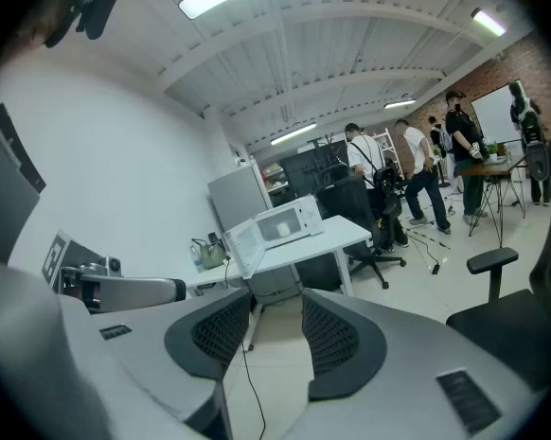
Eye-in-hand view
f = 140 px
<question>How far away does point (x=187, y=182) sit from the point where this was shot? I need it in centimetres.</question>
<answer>~126.1 cm</answer>
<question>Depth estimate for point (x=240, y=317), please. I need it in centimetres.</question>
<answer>~9.5 cm</answer>
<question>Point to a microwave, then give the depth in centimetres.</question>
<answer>(x=291, y=224), 100.8 cm</answer>
